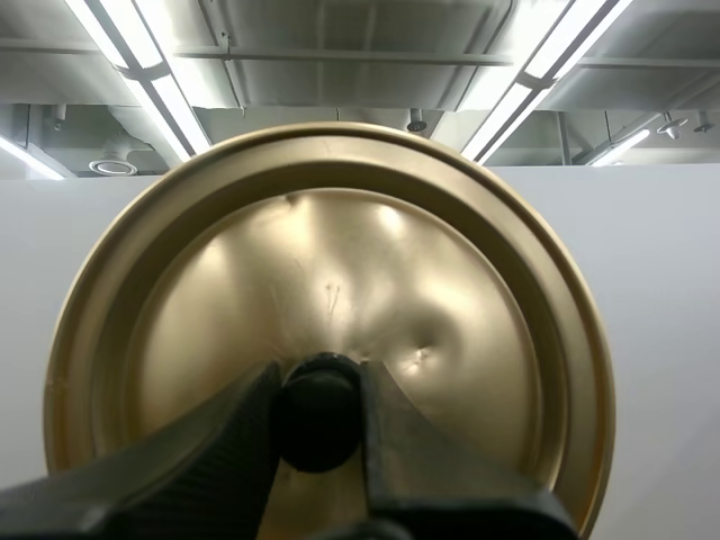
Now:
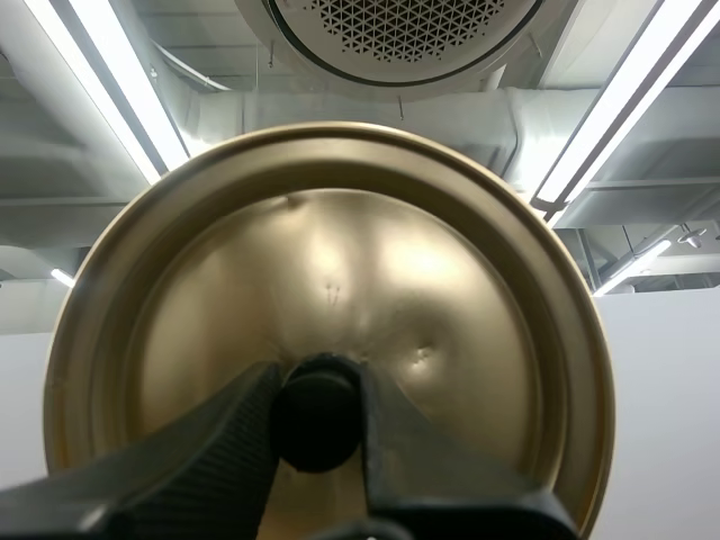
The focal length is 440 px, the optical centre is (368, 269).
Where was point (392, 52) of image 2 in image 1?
out of view
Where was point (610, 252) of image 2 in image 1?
[586, 140]
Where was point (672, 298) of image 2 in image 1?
[667, 174]
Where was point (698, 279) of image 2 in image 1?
hidden
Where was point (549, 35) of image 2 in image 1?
out of view
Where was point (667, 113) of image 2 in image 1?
out of view
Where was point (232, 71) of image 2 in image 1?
out of view
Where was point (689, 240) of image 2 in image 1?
[668, 130]
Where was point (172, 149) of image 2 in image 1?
out of view
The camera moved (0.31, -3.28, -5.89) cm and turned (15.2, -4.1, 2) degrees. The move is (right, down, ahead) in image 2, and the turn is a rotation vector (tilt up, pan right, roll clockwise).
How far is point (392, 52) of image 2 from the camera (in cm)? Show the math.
Match in image 1: out of view, so can't triangulate
Depth ~ 139.4 cm
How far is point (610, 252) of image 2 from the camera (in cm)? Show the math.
Match in image 1: (586, 140)
Lens distortion: small
With the camera's turn undone = (586, 140) rotated by (-15.2, 4.1, -2) degrees = (613, 250)
Disparity in x = 613 - 610 = 3 px, too small to triangulate
Depth ~ 403.6 cm
